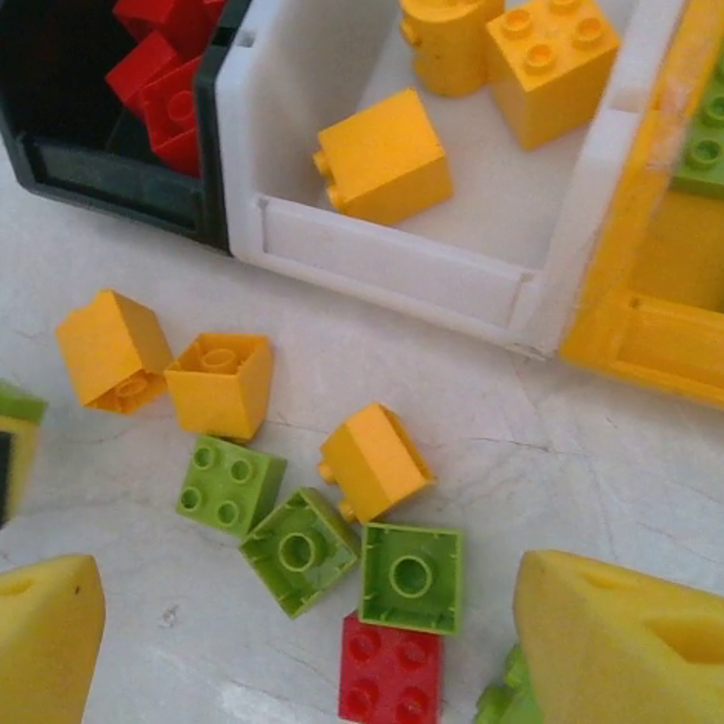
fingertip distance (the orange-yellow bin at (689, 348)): 13.2 cm
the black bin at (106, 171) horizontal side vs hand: left
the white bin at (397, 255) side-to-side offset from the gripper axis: right: 3.0 cm
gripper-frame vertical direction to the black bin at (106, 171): up
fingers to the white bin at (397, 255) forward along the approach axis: 12.3 cm
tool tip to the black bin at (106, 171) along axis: 18.8 cm
